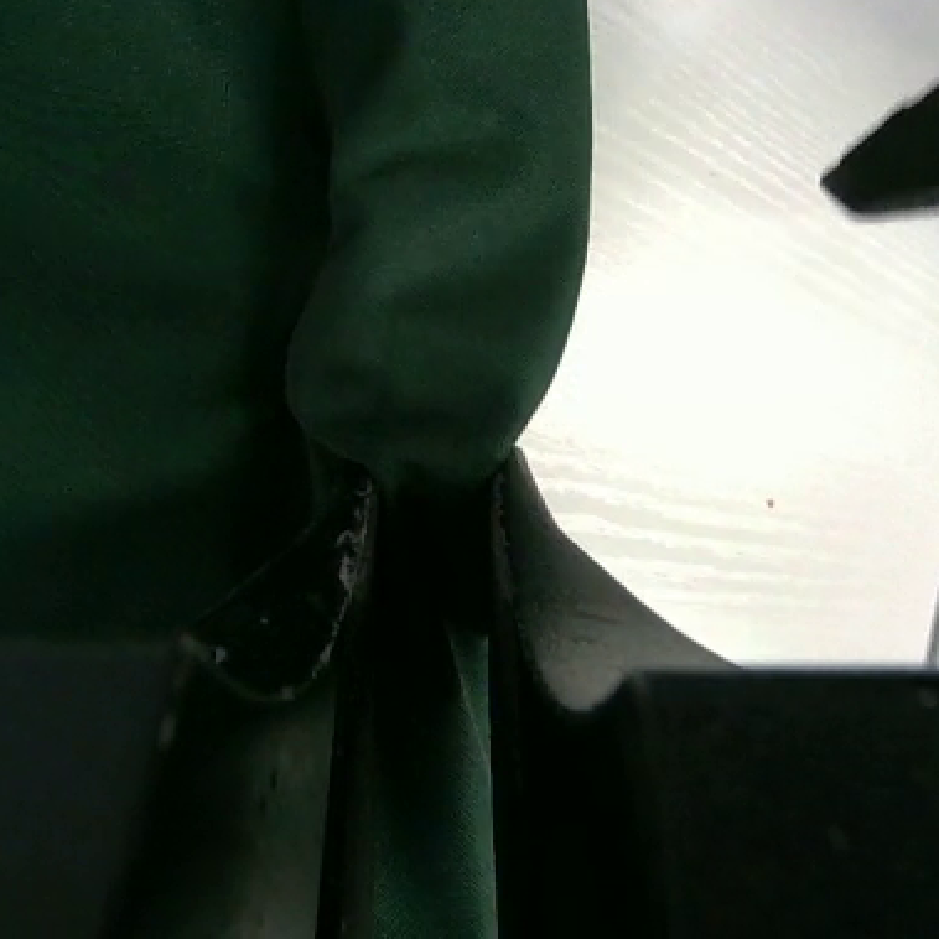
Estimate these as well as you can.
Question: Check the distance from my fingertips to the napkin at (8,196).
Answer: 7.1 cm

